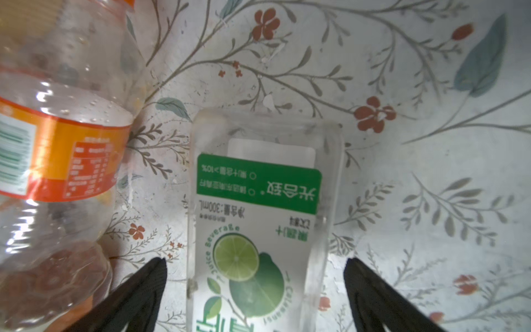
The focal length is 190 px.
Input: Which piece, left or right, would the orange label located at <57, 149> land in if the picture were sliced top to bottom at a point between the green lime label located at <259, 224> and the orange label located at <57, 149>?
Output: left
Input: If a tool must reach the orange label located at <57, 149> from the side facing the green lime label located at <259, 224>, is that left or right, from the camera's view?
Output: right
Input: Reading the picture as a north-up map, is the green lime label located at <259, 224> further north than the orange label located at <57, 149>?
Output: no
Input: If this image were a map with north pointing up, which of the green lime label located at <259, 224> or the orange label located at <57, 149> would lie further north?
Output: the orange label
